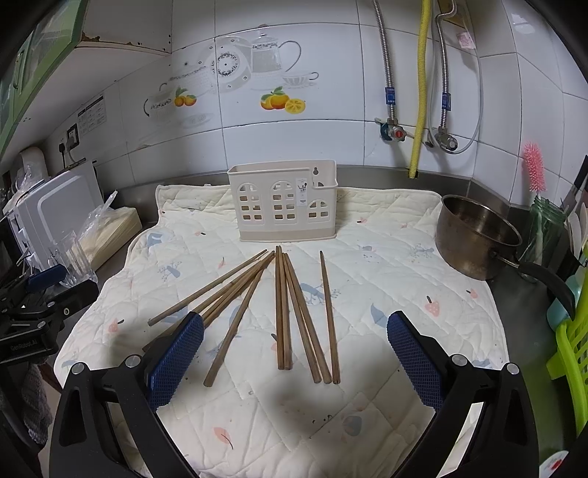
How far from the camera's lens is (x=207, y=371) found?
217mm

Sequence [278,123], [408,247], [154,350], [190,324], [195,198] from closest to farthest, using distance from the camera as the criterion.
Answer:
[154,350], [190,324], [408,247], [278,123], [195,198]

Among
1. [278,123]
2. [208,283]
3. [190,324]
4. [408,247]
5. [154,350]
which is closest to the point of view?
[154,350]

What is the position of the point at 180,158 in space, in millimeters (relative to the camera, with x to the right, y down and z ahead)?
(-301, -245, 514)

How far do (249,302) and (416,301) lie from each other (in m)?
0.240

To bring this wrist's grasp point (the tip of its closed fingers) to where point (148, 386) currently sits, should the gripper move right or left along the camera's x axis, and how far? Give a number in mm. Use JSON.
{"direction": "left", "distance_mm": 50}

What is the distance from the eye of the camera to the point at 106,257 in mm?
429

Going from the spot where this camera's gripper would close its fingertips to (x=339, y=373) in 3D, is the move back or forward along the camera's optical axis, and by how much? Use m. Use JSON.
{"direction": "forward", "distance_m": 0.082}

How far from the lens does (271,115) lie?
0.446 metres

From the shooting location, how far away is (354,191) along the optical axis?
1.629ft

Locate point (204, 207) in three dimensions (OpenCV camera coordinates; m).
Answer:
(-0.223, -0.108, 0.533)

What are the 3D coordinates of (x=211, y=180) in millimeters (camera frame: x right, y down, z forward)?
(-203, -171, 516)

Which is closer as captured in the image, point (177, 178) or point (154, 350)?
point (154, 350)

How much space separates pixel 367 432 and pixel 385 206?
46.0 cm

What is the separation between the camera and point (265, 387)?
20.4 cm

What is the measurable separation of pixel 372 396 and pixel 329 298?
5.88 inches

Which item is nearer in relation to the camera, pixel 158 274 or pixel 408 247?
pixel 158 274

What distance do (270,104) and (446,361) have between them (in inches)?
20.95

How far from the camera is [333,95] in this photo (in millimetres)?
407

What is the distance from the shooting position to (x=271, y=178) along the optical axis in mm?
369

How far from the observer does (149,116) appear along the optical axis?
1.448 feet

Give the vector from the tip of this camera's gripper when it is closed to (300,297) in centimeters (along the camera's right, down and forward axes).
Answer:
(0.9, 2.9, 17.8)

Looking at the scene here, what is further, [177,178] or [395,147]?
[177,178]

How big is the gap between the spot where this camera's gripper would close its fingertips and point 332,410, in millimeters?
134

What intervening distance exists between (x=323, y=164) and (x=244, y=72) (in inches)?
11.43

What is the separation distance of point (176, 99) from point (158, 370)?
0.606 m

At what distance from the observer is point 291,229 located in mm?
426
